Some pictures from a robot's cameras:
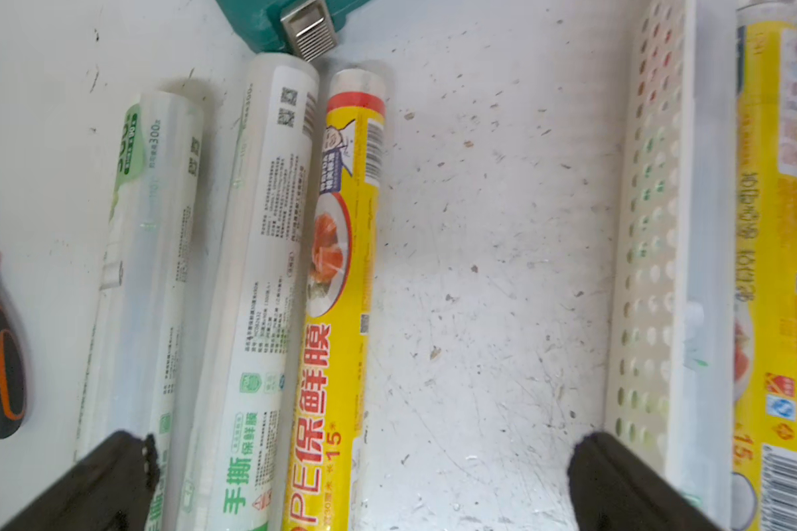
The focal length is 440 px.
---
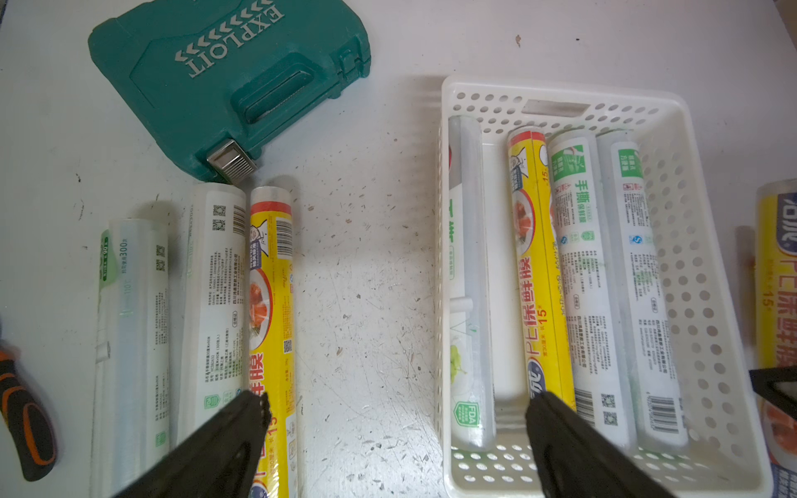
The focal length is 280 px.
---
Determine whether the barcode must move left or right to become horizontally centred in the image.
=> left
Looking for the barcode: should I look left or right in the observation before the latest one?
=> right
